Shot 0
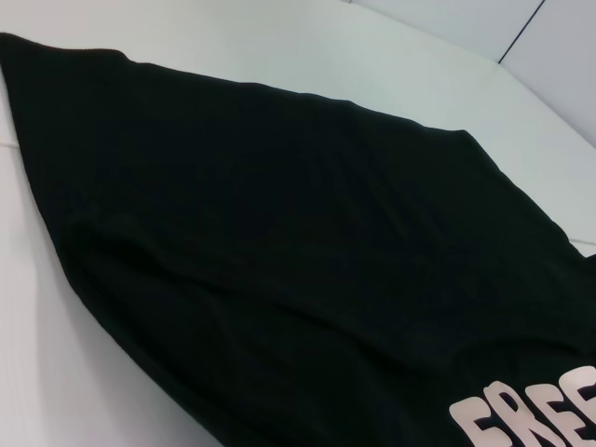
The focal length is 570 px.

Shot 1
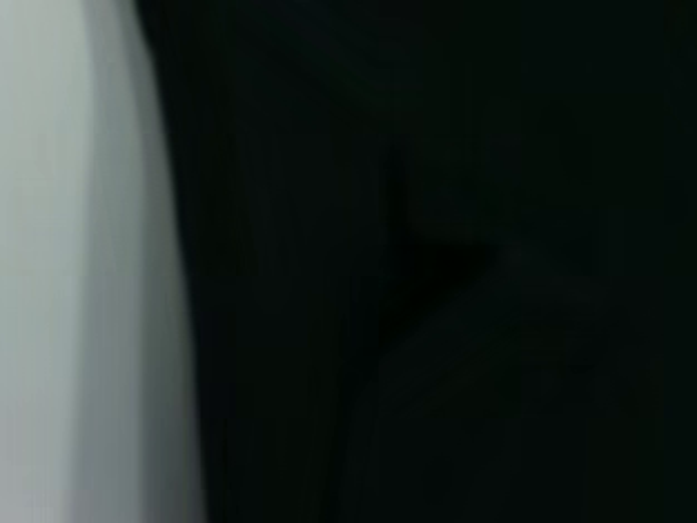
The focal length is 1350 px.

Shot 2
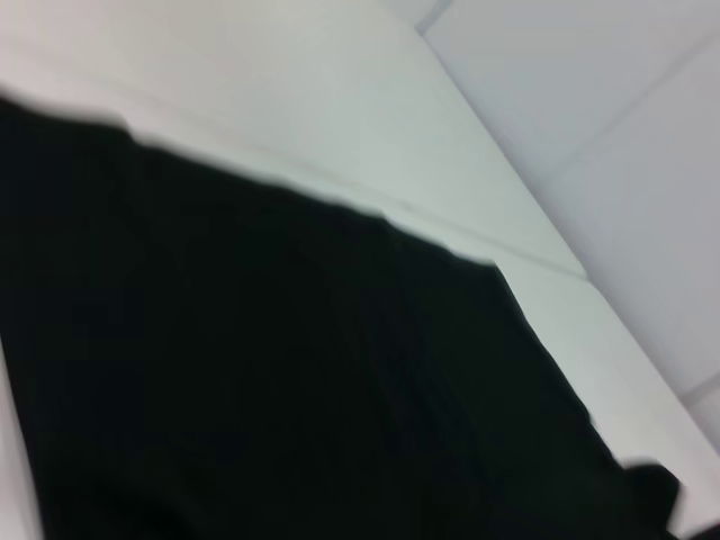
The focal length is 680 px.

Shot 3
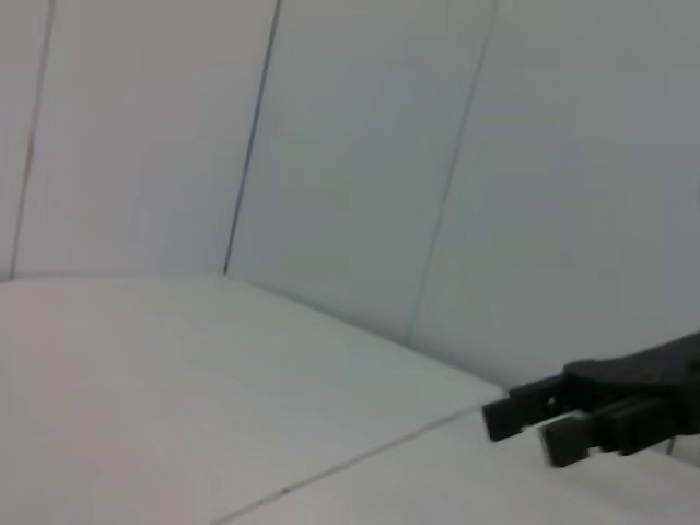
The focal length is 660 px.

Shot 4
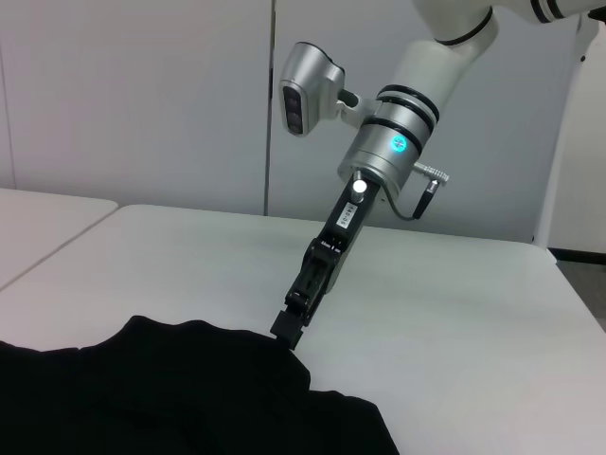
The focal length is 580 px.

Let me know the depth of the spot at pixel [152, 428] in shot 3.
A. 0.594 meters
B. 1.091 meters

A.

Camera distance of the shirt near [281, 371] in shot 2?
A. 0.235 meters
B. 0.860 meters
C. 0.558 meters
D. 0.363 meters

D.

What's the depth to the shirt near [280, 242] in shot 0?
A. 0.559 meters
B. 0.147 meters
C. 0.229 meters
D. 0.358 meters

D.

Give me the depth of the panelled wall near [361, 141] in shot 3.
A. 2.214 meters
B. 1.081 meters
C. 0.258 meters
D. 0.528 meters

B.

